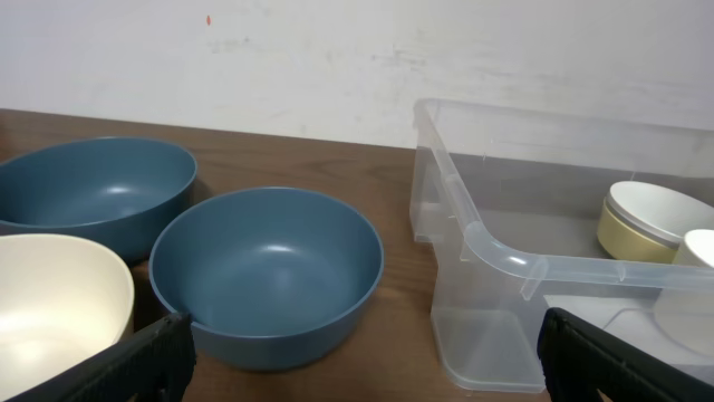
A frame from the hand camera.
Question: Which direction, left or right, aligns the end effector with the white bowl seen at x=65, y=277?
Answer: Left

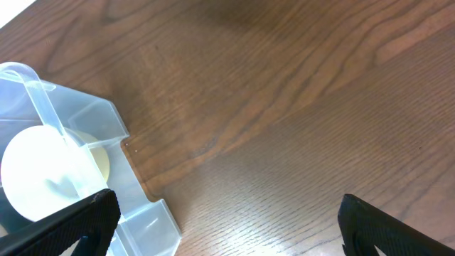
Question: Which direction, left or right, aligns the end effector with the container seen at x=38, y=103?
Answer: Left

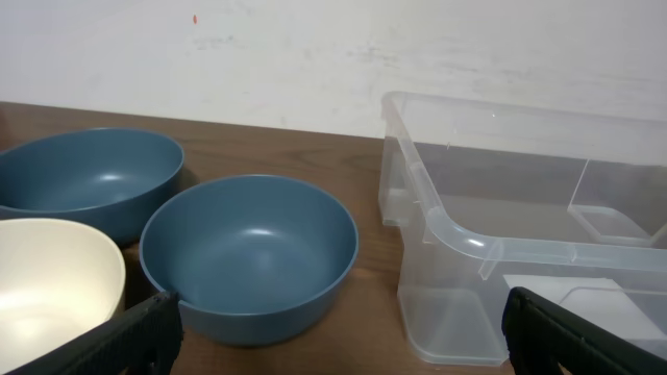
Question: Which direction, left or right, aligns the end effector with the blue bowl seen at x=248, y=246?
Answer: Left

